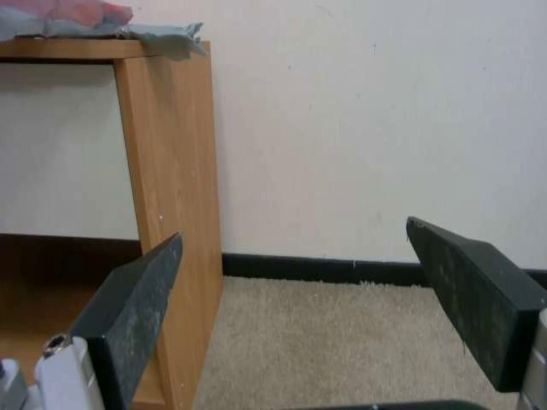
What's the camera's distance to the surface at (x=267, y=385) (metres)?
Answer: 0.526 metres.
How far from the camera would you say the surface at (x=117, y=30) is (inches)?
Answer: The surface at (x=117, y=30) sits about 11.3 inches away.
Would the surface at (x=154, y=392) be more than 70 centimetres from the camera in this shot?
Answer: No.
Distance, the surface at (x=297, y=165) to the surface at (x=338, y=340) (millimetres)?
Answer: I'd say 321 millimetres.
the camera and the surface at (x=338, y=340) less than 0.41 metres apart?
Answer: No.
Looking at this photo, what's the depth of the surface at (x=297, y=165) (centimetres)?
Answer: It's 69.1 centimetres away.
